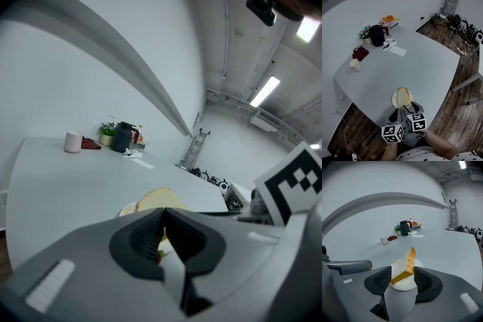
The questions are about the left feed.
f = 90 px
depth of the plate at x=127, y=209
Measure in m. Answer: about 0.208 m
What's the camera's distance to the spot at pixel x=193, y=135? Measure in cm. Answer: about 327.2 cm
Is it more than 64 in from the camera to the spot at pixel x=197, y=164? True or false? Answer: true
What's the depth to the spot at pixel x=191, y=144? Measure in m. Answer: about 3.433 m
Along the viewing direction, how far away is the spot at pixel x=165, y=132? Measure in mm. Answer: about 1650 mm
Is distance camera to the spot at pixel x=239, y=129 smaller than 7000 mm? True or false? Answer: true
